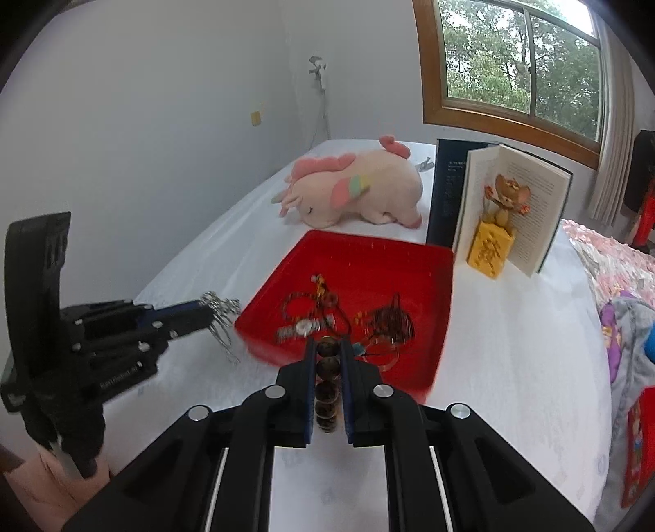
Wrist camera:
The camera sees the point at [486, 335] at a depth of 12.0 inches.
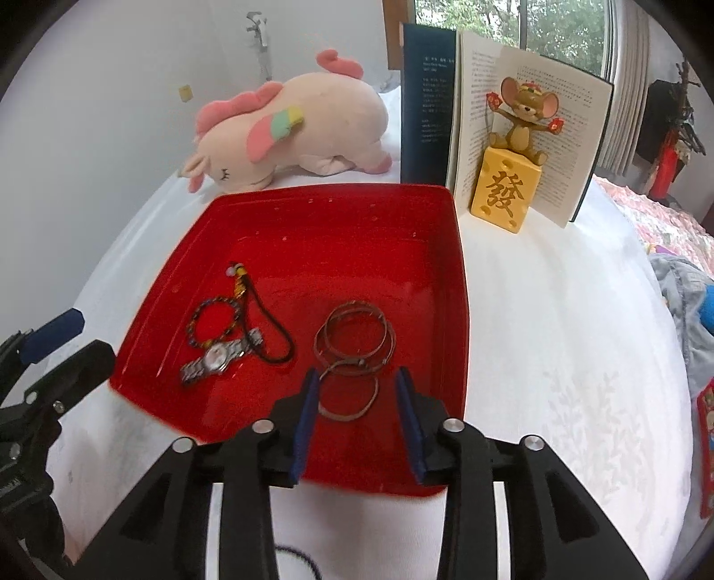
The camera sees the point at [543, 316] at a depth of 8.2 inches.
